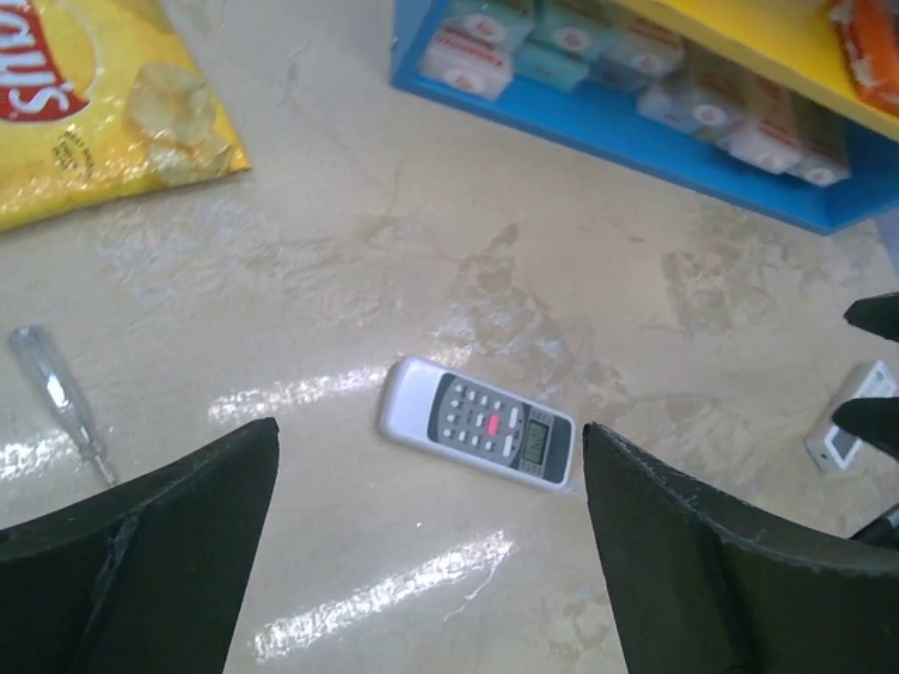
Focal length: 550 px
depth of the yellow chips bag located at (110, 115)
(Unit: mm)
In camera coordinates, the yellow chips bag located at (110, 115) has a depth of 288 mm.
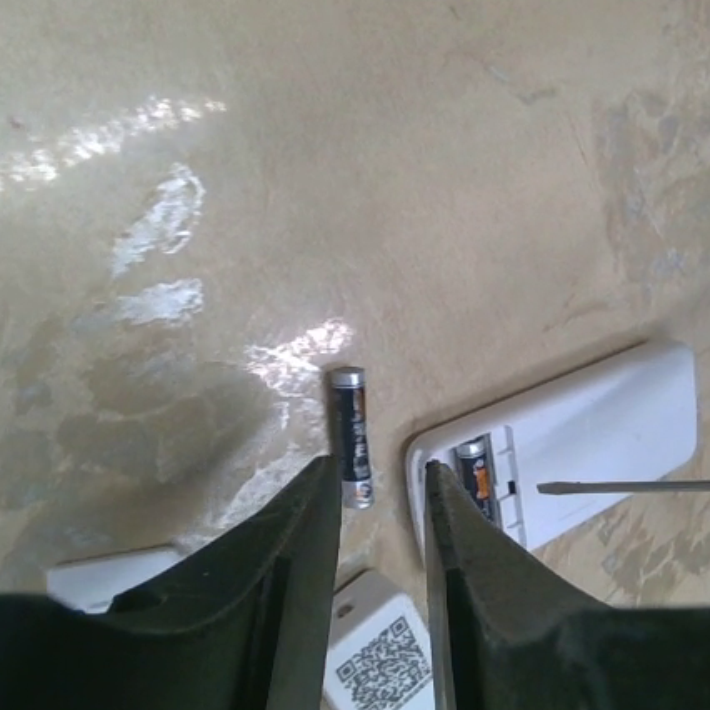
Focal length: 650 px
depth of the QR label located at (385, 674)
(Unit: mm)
In camera coordinates, the QR label located at (385, 674) has a depth of 195 mm.
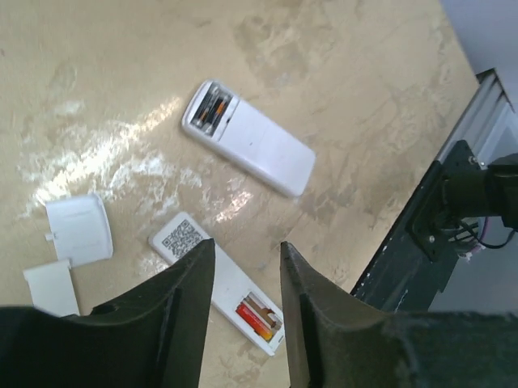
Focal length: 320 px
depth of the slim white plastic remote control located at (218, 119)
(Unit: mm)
In camera coordinates, the slim white plastic remote control located at (218, 119) has a depth of 274 mm.
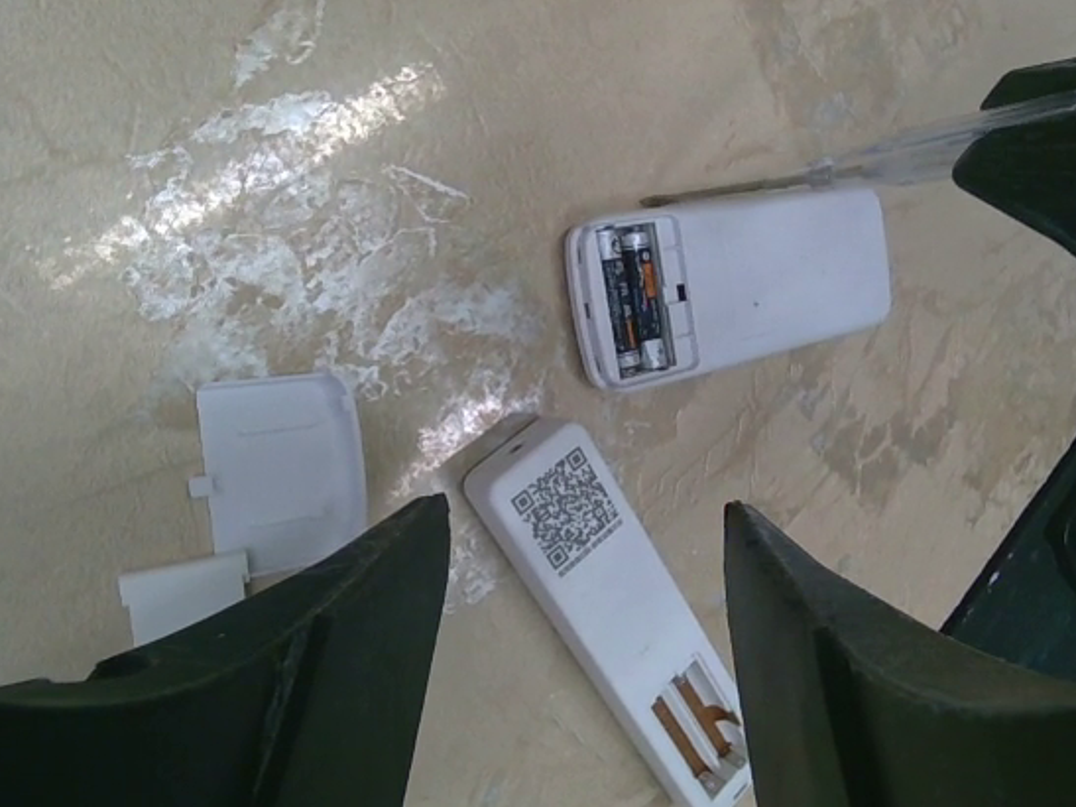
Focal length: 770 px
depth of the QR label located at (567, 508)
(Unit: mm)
In camera coordinates, the QR label located at (567, 508) has a depth of 215 mm.
